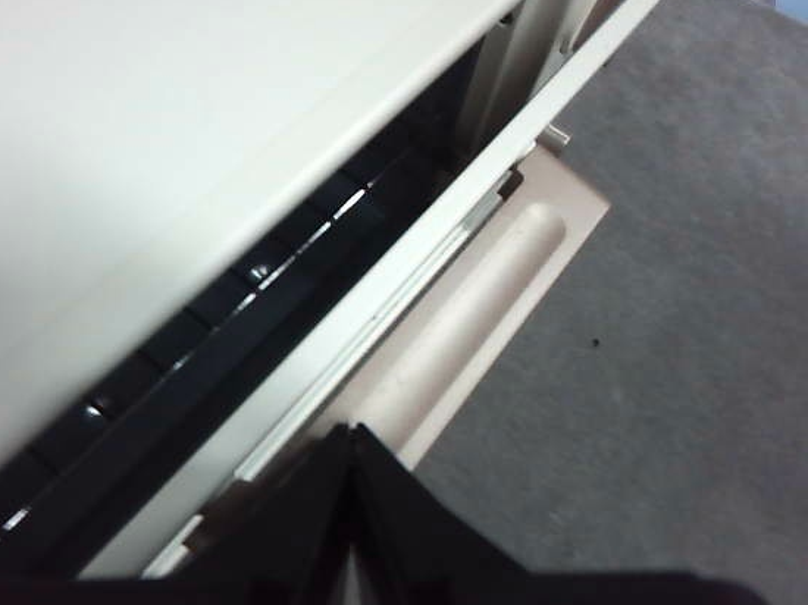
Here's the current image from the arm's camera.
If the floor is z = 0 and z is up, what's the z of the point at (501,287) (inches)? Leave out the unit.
6.2
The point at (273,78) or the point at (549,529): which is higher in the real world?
point at (273,78)
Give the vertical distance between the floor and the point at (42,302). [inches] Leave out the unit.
7.8
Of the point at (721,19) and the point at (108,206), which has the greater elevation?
point at (108,206)
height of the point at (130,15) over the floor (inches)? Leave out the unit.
7.8
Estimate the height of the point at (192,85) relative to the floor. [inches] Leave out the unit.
7.8
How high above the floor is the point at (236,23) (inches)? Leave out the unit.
7.8
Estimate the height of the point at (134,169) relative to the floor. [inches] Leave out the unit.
7.8
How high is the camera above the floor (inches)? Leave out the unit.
12.1
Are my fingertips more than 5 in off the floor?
yes
